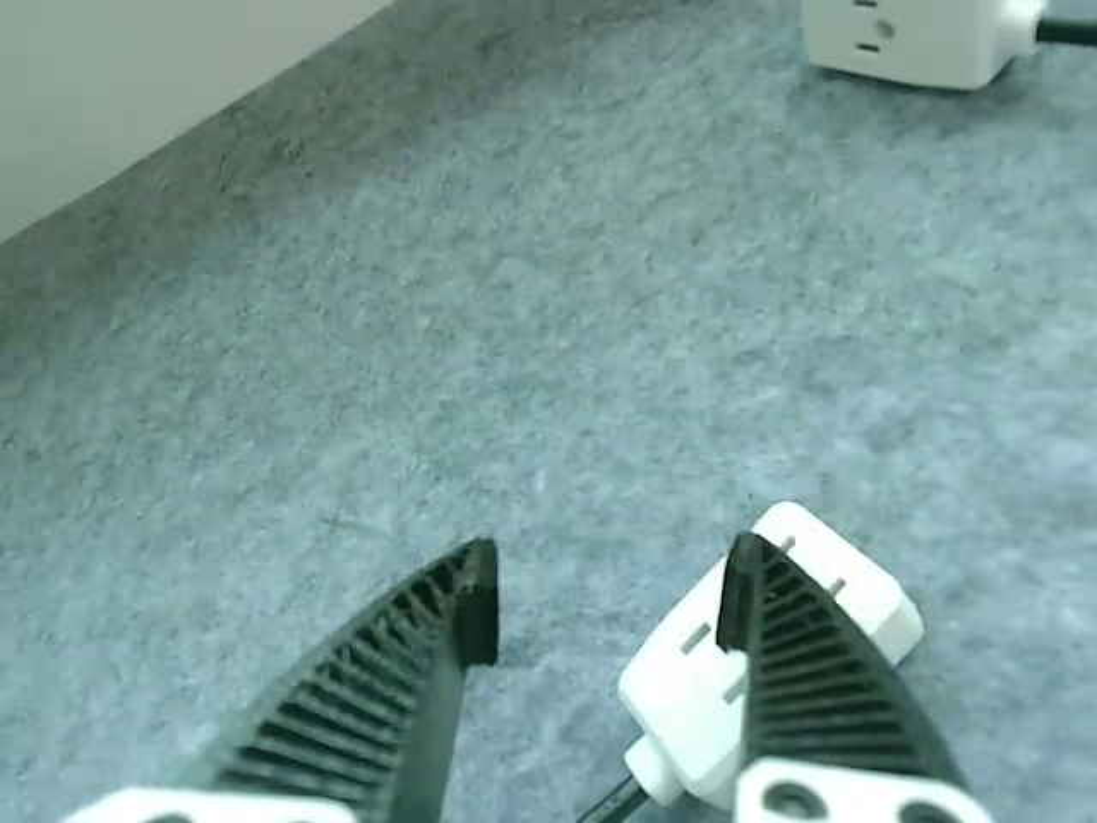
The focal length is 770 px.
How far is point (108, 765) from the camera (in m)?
0.235
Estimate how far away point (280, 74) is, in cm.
38.8
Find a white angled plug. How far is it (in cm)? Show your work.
Position in the image: (938, 43)
Edge pixels: (806, 44), (1034, 44)
Size in the image = 1034 − 806 = 228 px
Actual size ≈ 5.5 cm
Distance from the camera = focal length × actual size ÷ size in the image = 770 × 5.5 ÷ 228 = 18.6 cm
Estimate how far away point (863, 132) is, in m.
0.195
